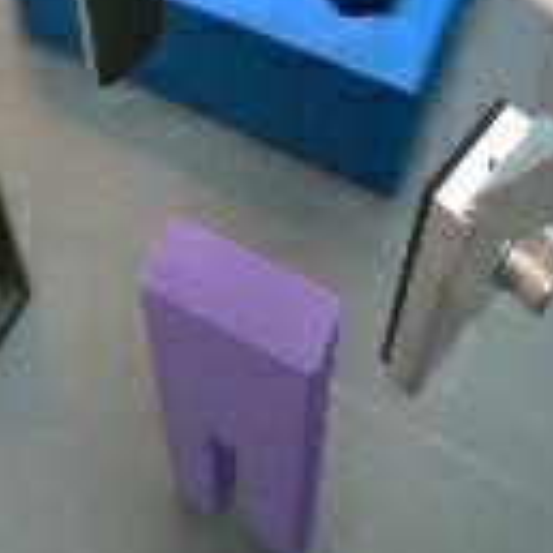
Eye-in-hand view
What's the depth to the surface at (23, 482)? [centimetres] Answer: approximately 25.7 cm
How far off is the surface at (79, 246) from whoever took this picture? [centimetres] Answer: approximately 31.3 cm
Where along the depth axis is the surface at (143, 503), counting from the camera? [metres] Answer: approximately 0.255 m
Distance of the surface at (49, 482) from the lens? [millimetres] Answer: approximately 257 mm
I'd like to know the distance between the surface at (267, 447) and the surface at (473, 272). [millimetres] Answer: approximately 99 mm
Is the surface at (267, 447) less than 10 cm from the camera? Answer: nope
